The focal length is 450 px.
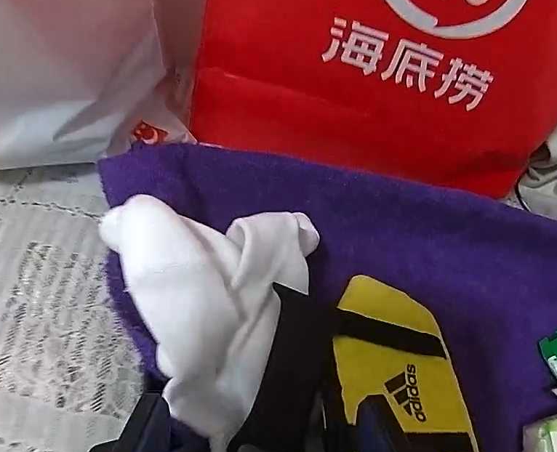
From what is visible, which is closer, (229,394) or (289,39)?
(229,394)

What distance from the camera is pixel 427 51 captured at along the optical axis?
0.22 meters

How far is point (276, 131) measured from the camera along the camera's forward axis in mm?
271

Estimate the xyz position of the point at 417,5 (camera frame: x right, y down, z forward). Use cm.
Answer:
(7.0, -11.5, 20.2)

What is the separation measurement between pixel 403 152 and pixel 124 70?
0.563 ft

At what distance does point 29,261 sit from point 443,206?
0.744ft

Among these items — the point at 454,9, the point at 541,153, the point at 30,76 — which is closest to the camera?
the point at 30,76

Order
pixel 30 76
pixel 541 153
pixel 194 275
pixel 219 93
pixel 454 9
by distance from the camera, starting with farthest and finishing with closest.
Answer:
pixel 541 153
pixel 219 93
pixel 454 9
pixel 30 76
pixel 194 275

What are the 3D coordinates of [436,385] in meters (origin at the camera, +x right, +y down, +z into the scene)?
(0.067, 0.065, 0.170)

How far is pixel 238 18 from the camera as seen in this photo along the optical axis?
0.22 metres

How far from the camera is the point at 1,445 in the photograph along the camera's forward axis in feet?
0.44

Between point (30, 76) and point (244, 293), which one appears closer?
point (244, 293)

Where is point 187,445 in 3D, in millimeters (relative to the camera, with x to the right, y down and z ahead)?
(-30, 71, 131)

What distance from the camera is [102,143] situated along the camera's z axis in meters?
0.22

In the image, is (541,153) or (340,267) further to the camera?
(541,153)

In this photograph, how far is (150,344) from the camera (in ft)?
0.45

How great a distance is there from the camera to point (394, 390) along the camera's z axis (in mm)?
159

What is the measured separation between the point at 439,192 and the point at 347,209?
5.8cm

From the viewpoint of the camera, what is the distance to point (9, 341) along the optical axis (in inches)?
6.43

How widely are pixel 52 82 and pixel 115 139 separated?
56 millimetres

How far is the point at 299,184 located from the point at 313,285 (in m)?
0.05

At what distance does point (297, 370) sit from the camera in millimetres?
149

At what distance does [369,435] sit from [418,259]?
16.9cm
